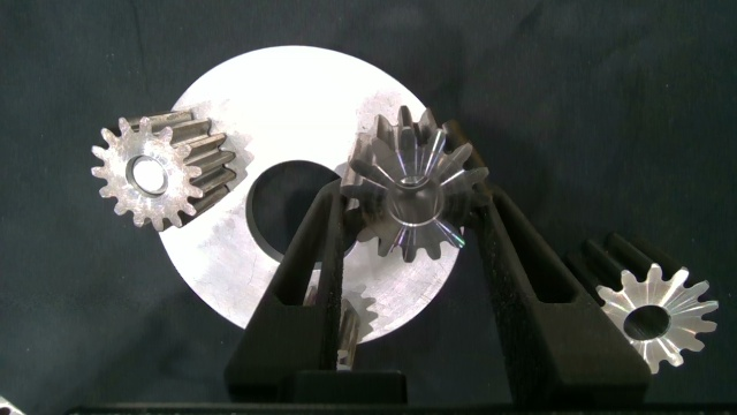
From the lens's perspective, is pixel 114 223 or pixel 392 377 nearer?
pixel 392 377

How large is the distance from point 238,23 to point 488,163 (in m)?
0.116

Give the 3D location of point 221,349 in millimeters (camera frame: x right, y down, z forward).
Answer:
(-83, 77, 203)

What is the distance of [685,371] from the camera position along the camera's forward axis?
0.599 ft

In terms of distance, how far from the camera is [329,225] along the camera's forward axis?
0.331ft

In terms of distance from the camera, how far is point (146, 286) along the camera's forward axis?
19.4cm

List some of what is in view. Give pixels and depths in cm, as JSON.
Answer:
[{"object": "larger gear", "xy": [409, 183], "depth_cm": 10.1}, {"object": "white disc", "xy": [230, 301], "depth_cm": 18.5}]

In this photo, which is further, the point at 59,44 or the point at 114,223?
the point at 114,223

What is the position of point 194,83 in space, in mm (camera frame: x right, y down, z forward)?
(-71, -49, 147)

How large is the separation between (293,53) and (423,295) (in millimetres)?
117

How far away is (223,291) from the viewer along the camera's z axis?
183mm

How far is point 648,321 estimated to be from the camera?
147 millimetres

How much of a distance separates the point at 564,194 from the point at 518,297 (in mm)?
95

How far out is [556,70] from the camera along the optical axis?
0.143 metres

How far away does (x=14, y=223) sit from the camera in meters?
0.188

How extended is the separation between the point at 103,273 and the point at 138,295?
0.069ft

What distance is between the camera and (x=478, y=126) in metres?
0.152

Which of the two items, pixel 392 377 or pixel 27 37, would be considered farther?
pixel 27 37
